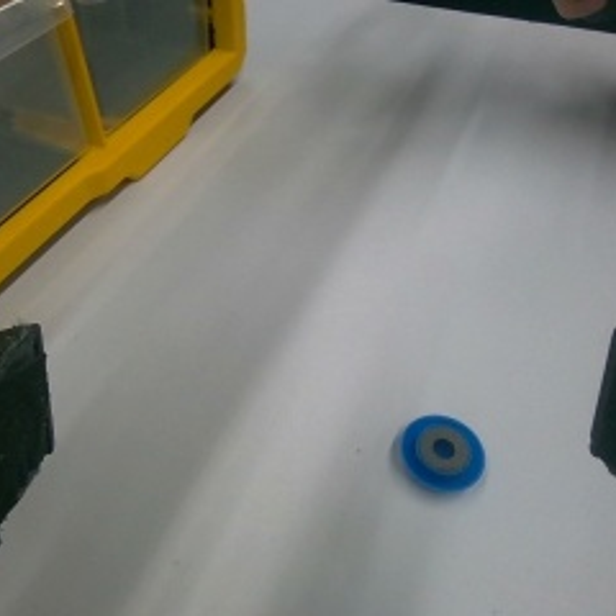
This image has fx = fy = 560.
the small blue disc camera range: 20.1cm.
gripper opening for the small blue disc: 2.9cm.
